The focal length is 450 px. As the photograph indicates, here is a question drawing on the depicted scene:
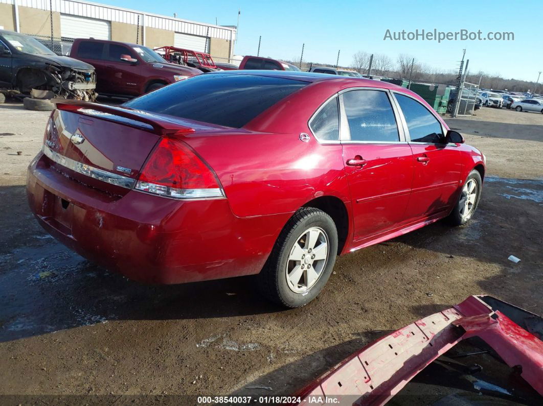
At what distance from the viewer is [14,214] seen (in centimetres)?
430

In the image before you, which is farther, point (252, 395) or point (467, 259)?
point (467, 259)

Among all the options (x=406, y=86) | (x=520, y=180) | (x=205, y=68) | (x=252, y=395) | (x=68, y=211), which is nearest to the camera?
(x=252, y=395)

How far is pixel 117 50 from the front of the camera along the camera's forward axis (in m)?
13.5

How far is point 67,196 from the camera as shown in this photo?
267cm

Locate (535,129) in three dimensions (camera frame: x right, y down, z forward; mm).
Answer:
(12850, -3565, 21734)

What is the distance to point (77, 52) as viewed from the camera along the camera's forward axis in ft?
45.0

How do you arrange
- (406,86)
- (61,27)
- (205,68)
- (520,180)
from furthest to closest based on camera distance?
1. (61,27)
2. (406,86)
3. (205,68)
4. (520,180)

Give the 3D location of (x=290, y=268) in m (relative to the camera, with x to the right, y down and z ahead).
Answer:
(0.13, 0.45, 3.03)

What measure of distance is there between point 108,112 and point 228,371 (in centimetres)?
167

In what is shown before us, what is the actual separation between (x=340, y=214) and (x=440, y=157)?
5.29 ft

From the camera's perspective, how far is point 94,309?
290 centimetres

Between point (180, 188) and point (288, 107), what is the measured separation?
1053 mm

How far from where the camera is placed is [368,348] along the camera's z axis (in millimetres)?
2367

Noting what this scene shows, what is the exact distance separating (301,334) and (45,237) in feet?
8.09

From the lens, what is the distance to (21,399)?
6.91ft

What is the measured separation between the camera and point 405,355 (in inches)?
94.1

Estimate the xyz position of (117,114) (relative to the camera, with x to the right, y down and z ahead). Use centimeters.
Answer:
(-91, -53, 264)

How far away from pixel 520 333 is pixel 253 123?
2.06 metres

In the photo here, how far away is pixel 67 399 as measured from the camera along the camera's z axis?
2.14 m

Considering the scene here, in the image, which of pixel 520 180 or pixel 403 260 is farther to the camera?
pixel 520 180

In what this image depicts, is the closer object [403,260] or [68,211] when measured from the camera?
[68,211]

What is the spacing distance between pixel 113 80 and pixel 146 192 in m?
12.2
